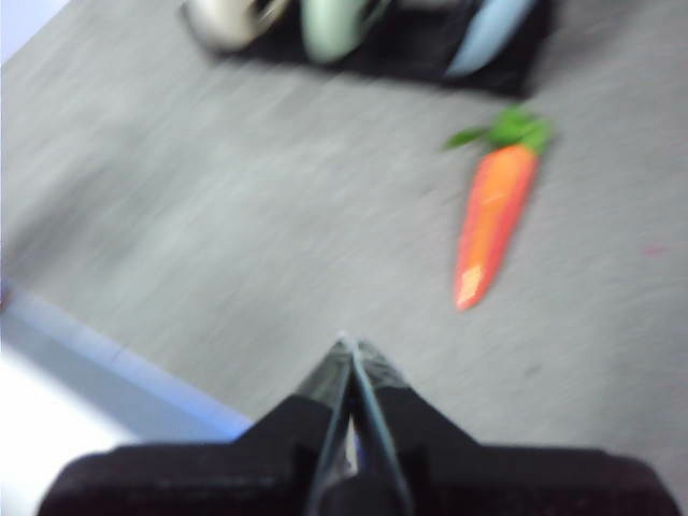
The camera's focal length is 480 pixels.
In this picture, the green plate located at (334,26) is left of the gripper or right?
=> Left
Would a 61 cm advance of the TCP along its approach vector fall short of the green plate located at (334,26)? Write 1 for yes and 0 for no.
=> 0
